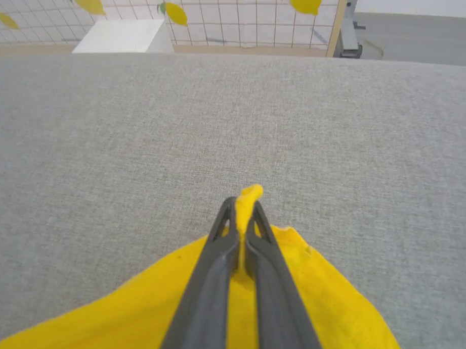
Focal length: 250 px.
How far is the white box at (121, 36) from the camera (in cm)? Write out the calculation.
True size ≈ 23.8 cm
Opposite edges: (84, 36), (168, 36)
Apparent size = 168 - 84 = 84 px
Distance from the camera = focal length · true size / apparent size = 250 · 23.8 / 84 = 70.8 cm
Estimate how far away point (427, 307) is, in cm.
11.1
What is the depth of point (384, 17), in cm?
72.7
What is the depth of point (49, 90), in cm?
22.3
